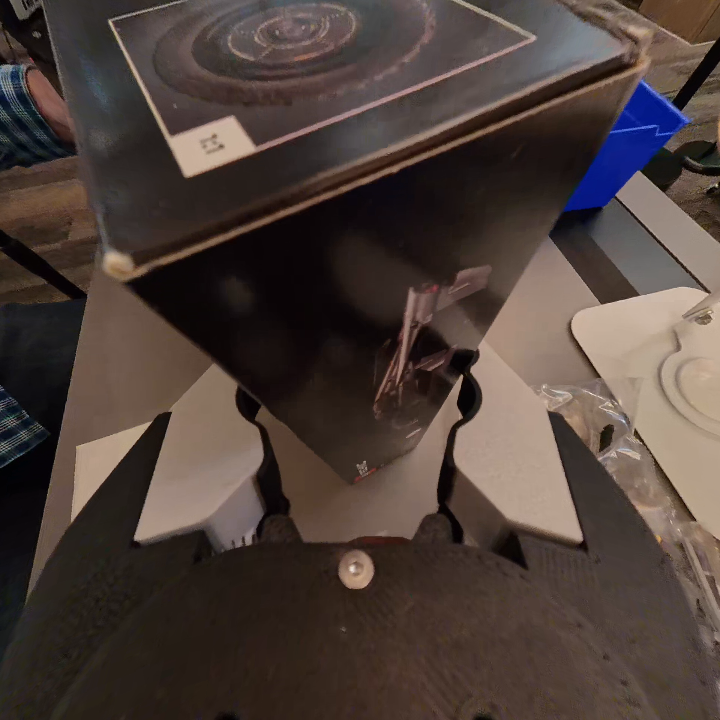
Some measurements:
Q: How far away does the crumpled bag seen at (608, 448) sit from the point where this was shot?
A: 0.544 m
B: 1.139 m
C: 0.260 m
A: C
Q: Quick check: how far is the crumpled bag seen at (608, 448) from point (188, 106)?
A: 0.341 m
B: 0.638 m
C: 1.194 m
D: 2.234 m
A: A
Q: What's the as-the-crow-flies distance from point (674, 455) to point (477, 619)?
A: 0.175 m
B: 1.212 m
C: 0.635 m
D: 0.333 m
A: D
